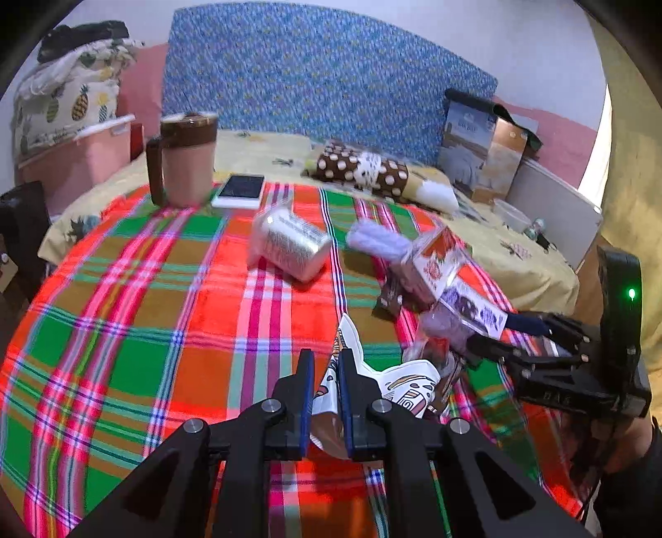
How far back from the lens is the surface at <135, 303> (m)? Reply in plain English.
The surface at <135, 303> is at a depth of 0.175 meters.
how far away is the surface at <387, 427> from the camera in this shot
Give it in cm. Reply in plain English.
Along the camera's viewing axis, the surface at <387, 427> is 6.9 centimeters out.
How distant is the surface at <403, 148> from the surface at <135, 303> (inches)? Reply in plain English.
The surface at <403, 148> lies at a distance from the surface at <135, 303> of about 60.2 inches.
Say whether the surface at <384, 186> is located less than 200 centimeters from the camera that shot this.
Yes.
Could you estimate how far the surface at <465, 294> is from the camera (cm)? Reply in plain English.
The surface at <465, 294> sits 21.8 centimeters from the camera.
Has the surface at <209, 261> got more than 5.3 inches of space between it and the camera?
Yes.
